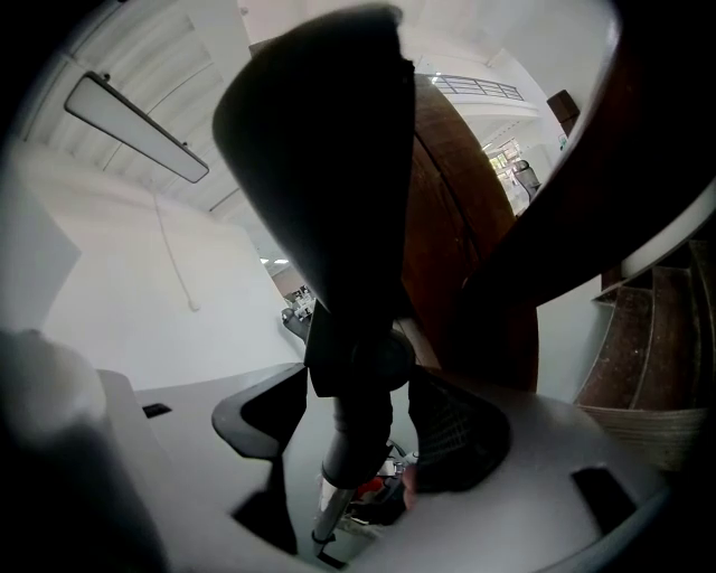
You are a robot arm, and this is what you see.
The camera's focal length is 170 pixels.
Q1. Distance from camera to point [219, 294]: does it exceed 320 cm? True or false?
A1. False.

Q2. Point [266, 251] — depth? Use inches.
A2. Around 169.7 in.

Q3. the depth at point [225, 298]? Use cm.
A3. Around 154.3 cm.

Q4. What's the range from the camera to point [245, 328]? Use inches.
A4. Around 63.7 in.

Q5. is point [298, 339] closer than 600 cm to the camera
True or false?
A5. True.

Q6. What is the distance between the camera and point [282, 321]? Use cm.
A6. Around 254.6 cm.

